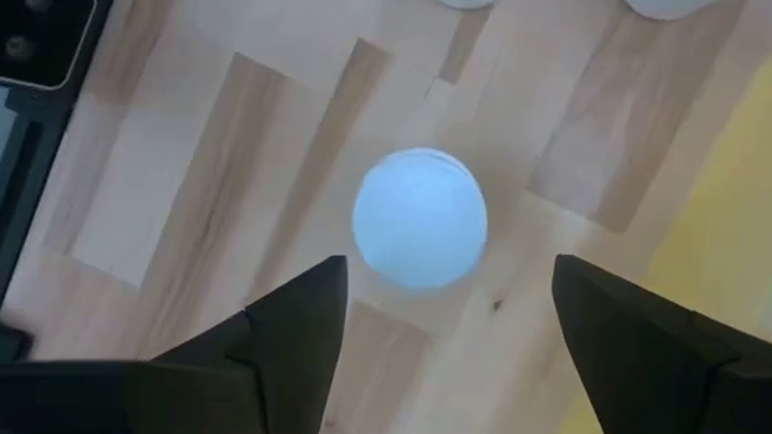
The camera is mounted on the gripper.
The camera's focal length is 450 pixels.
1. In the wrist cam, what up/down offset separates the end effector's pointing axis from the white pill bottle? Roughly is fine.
1 cm up
